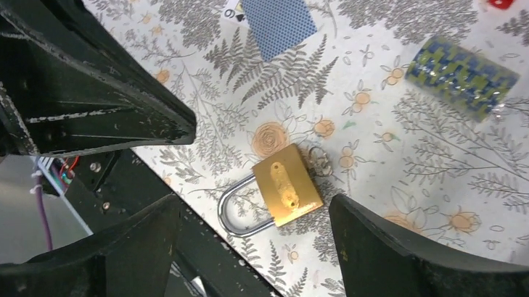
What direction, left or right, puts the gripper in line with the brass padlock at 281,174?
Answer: Right
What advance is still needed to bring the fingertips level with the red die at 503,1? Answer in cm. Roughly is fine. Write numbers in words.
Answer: Eighteen centimetres
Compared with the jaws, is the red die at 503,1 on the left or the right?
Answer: Right
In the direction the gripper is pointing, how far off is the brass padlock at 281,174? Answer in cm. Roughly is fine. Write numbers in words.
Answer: Ten centimetres
